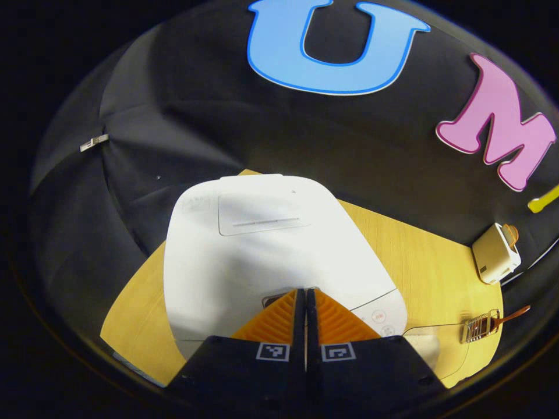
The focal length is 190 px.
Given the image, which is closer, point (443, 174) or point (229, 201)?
point (229, 201)

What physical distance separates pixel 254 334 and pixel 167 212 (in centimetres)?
74.1

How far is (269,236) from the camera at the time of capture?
21.2 cm

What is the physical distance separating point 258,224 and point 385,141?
31.6cm

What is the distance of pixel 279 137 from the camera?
0.43 m

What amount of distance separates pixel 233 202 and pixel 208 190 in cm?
5.2

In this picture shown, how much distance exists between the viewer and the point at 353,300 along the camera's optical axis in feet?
0.49

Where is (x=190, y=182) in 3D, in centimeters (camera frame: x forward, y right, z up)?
(64.2, -33.9, 11.5)

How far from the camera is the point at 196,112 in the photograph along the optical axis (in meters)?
0.42

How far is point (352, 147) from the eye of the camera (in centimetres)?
36.9

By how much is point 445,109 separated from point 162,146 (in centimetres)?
76.1

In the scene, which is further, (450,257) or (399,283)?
(450,257)

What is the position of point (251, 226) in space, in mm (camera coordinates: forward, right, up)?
(222, -34, -23)

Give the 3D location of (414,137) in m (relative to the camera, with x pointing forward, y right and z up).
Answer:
(0.277, 0.262, 0.170)

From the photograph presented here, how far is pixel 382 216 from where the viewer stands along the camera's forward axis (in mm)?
552

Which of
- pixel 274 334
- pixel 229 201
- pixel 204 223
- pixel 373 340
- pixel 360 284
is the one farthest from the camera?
pixel 229 201

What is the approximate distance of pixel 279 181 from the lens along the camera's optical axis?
0.982 ft

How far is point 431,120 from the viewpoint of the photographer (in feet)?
0.74

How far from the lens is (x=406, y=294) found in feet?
1.08

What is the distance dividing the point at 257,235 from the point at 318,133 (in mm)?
298

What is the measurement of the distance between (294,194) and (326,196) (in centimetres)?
5.0

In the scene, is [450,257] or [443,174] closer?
[443,174]

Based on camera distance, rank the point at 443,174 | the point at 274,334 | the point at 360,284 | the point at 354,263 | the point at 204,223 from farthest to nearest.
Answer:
1. the point at 443,174
2. the point at 204,223
3. the point at 354,263
4. the point at 360,284
5. the point at 274,334
